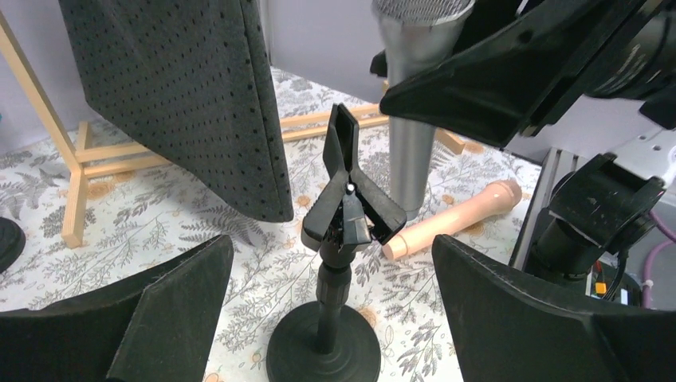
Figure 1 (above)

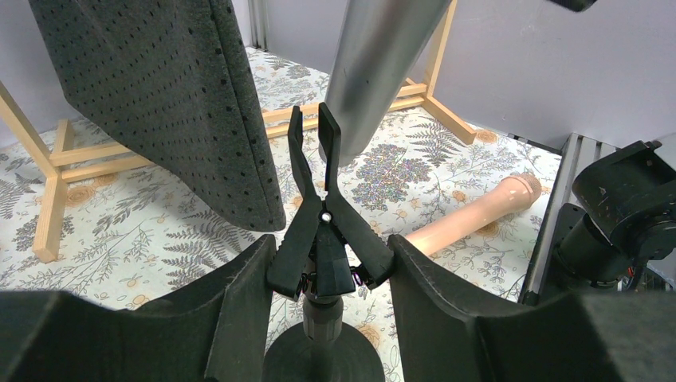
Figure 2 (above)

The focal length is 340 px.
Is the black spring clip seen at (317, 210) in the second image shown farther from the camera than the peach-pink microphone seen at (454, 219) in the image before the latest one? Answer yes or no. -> no
